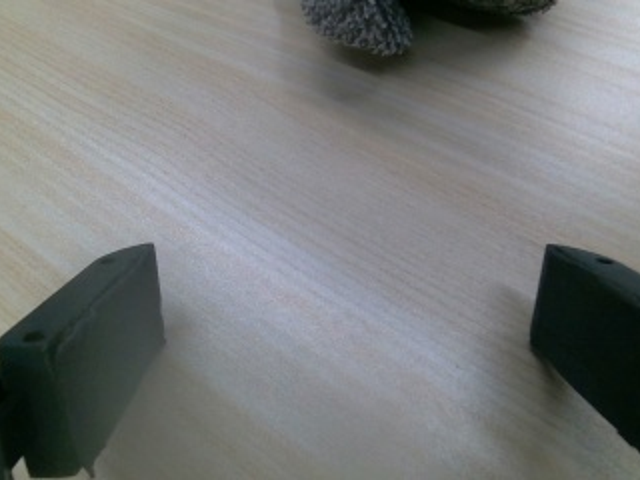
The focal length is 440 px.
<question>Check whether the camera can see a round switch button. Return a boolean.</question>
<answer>False</answer>
<question>Could you estimate how far the pale wooden tabletop at (285, 201) is from the camera (cm)?</question>
<answer>11.9 cm.</answer>
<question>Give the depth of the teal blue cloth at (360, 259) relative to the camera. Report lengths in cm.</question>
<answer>The camera can't see the teal blue cloth from here.</answer>
